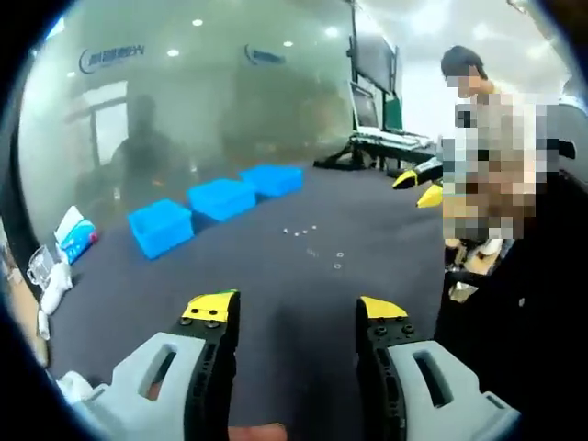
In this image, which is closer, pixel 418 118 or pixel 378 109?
pixel 378 109

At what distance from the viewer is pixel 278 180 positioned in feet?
1.652

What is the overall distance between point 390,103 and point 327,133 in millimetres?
699

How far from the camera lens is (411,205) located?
445 millimetres

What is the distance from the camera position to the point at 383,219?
38.3 centimetres

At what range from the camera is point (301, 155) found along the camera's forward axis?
1011mm

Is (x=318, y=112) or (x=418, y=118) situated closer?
(x=318, y=112)

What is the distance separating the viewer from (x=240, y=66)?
22.39 inches

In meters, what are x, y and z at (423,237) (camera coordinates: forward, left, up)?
(0.313, -0.232, -0.045)

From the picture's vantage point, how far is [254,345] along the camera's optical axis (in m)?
0.156

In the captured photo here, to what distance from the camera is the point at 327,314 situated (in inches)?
7.54

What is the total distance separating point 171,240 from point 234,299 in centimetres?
28.5

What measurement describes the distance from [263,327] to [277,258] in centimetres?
12.0

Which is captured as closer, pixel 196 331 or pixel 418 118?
pixel 196 331

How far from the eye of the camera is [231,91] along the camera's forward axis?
1.939 feet

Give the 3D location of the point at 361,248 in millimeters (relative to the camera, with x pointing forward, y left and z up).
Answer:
(298, -98, -56)

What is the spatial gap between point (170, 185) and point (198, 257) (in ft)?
1.273

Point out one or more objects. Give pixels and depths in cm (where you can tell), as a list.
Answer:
- blue-and-white pack (74, 234)
- stand (372, 83): 74.5 cm
- dark table (276, 276): 25.1 cm
- frosted glass wall (230, 92)
